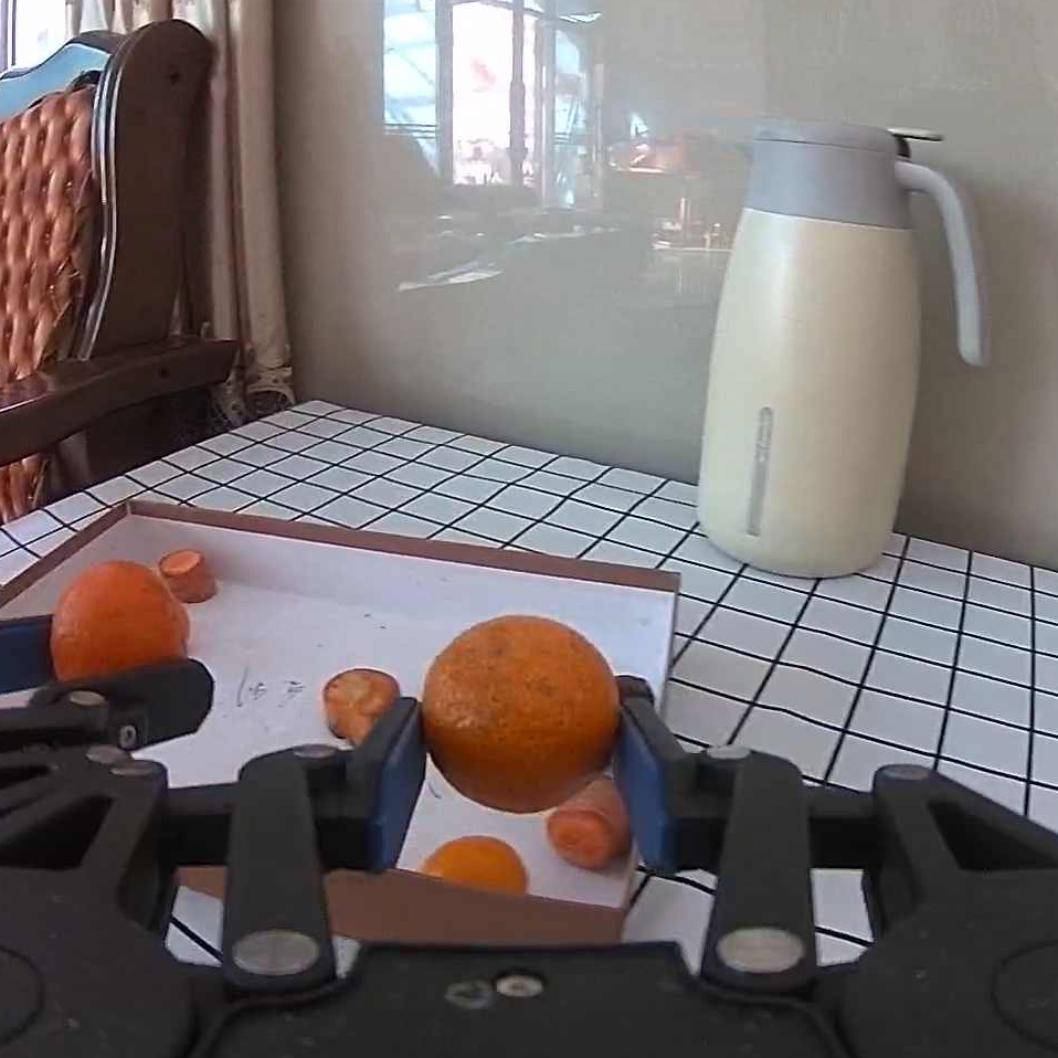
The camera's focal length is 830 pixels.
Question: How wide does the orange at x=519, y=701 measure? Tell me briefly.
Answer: About 3.4 cm, judging by the image.

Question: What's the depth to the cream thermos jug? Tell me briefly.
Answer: Depth: 43.3 cm.

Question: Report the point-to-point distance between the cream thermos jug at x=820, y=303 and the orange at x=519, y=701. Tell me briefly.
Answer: Best guess: 37.7 cm.

